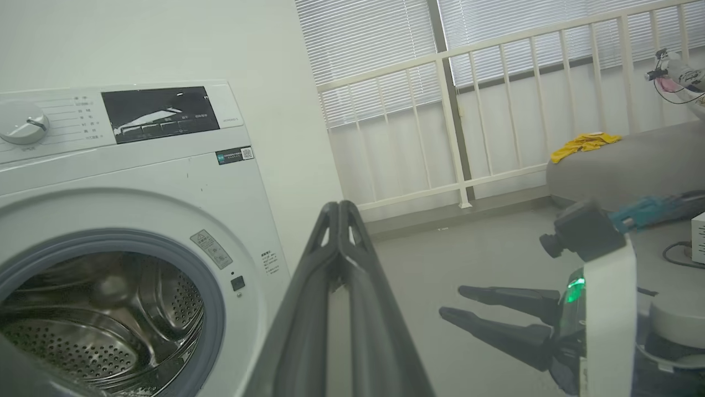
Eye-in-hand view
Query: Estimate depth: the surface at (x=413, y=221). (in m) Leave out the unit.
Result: 1.864
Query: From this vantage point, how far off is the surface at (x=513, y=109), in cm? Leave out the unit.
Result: 167.7
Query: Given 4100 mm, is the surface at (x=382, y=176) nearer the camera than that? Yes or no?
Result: yes
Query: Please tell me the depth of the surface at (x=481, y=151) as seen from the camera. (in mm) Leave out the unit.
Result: 1801
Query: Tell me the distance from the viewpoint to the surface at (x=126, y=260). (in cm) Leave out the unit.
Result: 70.0
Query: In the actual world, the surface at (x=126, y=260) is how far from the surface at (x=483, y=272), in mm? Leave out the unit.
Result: 1273
